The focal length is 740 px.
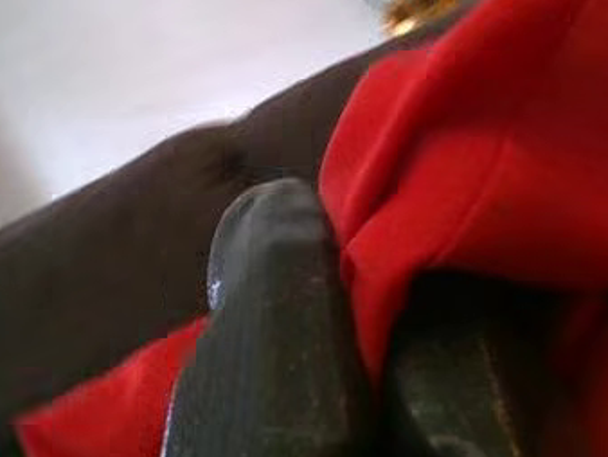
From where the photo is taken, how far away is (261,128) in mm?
725

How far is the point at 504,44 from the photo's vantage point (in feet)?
0.212

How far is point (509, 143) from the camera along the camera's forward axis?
0.207ft

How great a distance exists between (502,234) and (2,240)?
2.618 feet

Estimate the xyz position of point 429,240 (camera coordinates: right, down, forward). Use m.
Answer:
(0.011, 0.001, 0.062)

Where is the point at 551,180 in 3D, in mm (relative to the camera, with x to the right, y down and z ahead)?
(21, -4, 62)

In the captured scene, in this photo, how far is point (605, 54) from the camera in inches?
2.48

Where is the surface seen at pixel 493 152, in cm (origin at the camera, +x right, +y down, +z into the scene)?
(1.6, -0.7, 6.3)

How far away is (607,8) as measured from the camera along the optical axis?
6.3 centimetres

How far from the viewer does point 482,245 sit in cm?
6.2

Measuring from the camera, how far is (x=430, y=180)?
0.065 metres

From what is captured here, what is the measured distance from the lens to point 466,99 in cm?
6.5

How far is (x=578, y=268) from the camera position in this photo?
64 mm

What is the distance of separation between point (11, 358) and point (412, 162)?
2.603ft
